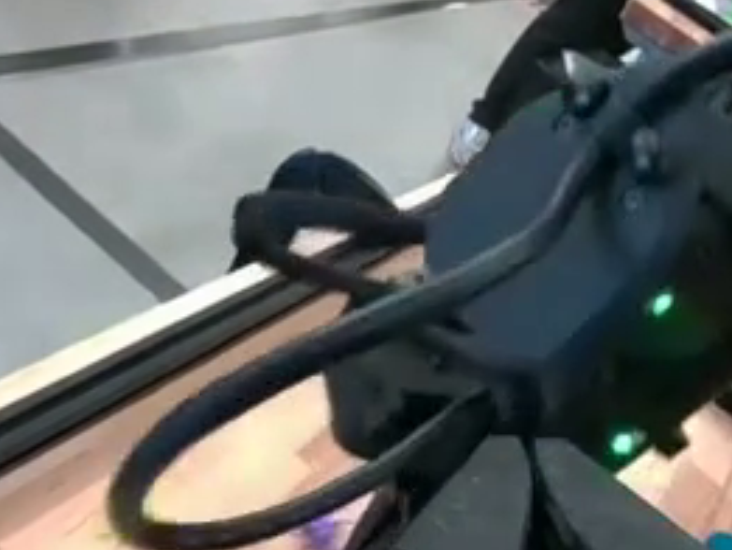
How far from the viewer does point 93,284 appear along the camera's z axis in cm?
181.5

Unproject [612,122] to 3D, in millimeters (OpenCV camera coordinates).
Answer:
(58, -36, 210)

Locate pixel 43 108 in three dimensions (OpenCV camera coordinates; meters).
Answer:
(-0.740, -0.384, 2.210)

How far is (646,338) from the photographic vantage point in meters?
0.22

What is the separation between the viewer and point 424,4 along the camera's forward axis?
153.00 inches

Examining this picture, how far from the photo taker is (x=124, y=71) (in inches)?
98.09

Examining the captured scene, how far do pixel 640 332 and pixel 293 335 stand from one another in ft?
1.15

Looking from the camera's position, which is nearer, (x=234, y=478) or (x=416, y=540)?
(x=416, y=540)

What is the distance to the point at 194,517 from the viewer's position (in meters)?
0.42

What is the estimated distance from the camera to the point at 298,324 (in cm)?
55.2

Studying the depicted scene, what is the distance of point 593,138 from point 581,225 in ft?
0.07

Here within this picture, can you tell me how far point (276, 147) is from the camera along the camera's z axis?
252.3cm

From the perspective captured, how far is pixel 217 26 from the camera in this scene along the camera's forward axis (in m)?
2.92

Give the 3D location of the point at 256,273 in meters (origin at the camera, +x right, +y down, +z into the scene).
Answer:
(-0.063, 0.000, 0.554)

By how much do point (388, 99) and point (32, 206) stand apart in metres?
1.42

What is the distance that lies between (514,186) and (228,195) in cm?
206.2

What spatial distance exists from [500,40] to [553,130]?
3897mm

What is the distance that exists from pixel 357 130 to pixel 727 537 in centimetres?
240.8

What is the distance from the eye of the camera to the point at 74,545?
38.5 cm
